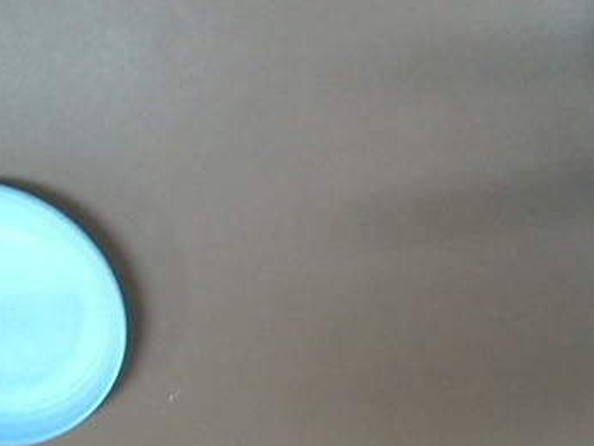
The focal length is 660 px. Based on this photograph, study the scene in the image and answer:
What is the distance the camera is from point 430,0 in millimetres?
441

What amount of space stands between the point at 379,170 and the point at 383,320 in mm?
114

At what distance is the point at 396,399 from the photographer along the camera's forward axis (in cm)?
51.1

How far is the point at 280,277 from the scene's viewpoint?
48.8 cm

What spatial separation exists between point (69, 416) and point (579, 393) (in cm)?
39.6

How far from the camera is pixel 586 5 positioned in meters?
0.441

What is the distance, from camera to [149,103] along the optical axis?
0.459 meters

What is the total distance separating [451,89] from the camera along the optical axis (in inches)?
17.91

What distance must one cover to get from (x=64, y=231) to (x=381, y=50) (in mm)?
250

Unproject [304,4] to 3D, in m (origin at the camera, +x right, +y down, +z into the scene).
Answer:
(0.006, -0.143, 0.443)

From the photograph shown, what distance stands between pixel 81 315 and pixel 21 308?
0.044m

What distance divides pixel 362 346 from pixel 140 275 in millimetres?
173

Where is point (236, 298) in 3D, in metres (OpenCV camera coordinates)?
(-0.044, 0.056, 0.492)

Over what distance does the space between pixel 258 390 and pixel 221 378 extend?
30 millimetres

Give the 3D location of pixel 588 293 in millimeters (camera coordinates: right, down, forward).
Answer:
(222, 53, 489)

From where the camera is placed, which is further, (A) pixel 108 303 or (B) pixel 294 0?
(A) pixel 108 303

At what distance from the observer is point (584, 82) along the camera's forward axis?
0.453 meters

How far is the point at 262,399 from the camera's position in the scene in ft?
1.678

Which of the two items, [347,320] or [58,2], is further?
[347,320]

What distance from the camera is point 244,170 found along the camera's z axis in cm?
47.0

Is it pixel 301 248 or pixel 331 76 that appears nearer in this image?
pixel 331 76
